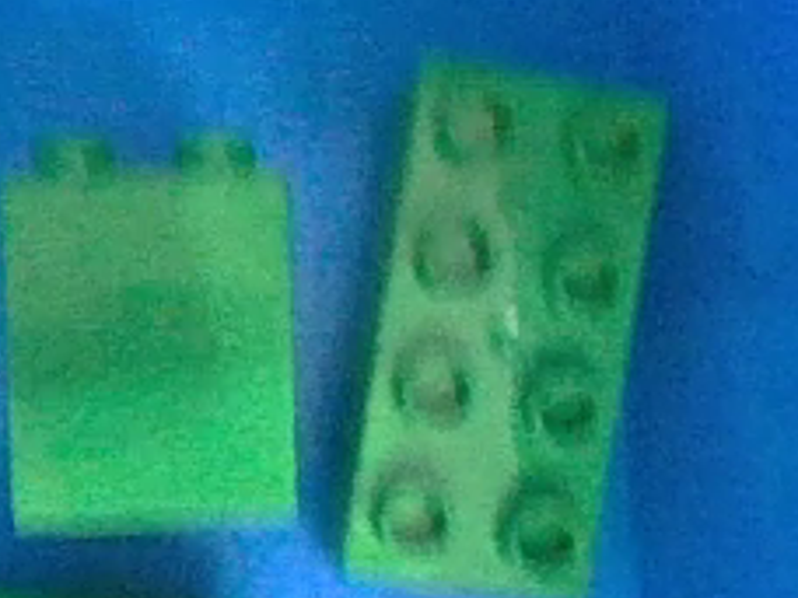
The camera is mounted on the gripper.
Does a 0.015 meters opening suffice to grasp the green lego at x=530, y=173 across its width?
No
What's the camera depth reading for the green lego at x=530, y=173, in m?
About 0.17 meters from the camera.
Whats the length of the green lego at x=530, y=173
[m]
I'd say 0.06 meters.
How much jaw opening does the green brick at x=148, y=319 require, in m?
About 0.03 meters across.
